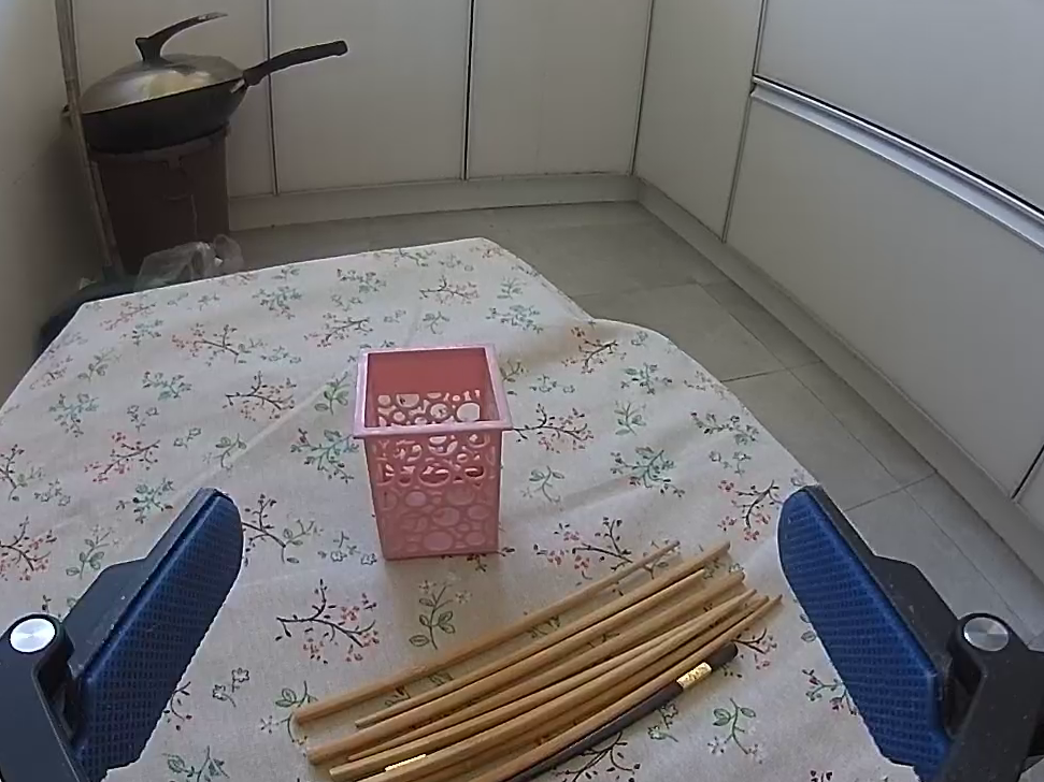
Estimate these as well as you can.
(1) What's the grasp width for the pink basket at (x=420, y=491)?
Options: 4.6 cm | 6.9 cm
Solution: 6.9 cm
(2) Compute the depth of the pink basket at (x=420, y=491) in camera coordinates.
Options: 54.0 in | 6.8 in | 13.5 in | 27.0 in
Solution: 13.5 in
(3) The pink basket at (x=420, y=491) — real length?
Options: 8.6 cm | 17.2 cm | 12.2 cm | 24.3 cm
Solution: 12.2 cm
